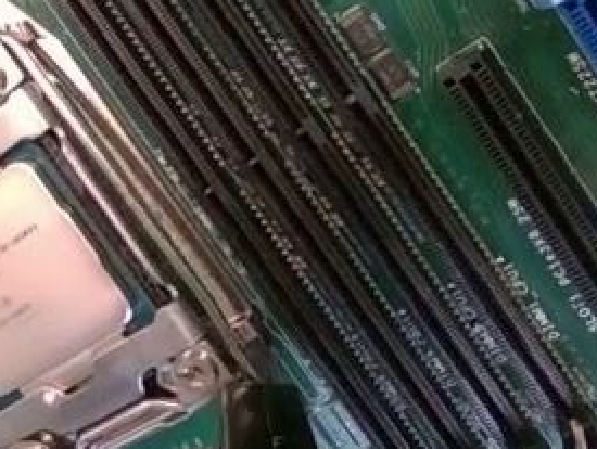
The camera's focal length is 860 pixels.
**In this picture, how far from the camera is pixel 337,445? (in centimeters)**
I'd estimate 17.6 cm.

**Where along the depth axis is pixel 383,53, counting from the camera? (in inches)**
I'd say 5.8 in.

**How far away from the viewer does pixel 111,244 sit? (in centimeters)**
Depth: 16.2 cm.

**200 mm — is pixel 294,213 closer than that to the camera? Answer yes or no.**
yes

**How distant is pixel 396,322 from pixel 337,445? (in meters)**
Estimated: 0.032 m.

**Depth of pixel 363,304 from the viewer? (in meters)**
That's 0.160 m.

